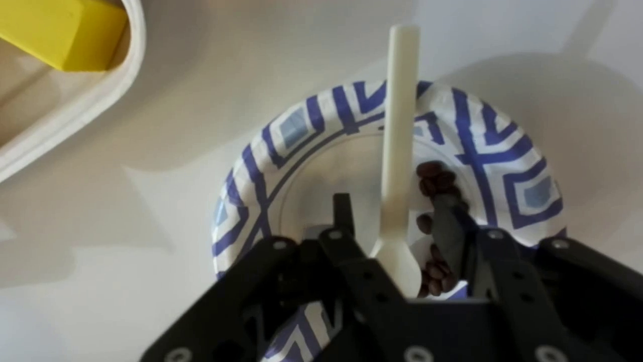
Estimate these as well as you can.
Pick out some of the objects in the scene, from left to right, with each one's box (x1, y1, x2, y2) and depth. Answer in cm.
- yellow block: [0, 0, 127, 71], 14.0 cm
- white plastic container: [0, 0, 146, 182], 17.9 cm
- blue patterned paper plate: [212, 82, 565, 361], 17.9 cm
- brown coffee bean: [416, 214, 433, 235], 18.8 cm
- brown coffee bean: [416, 161, 442, 177], 18.2 cm
- brown coffee bean: [419, 178, 437, 198], 18.3 cm
- brown coffee bean: [428, 280, 442, 296], 18.9 cm
- brown coffee bean: [428, 265, 445, 280], 18.8 cm
- brown coffee bean: [432, 171, 456, 191], 18.1 cm

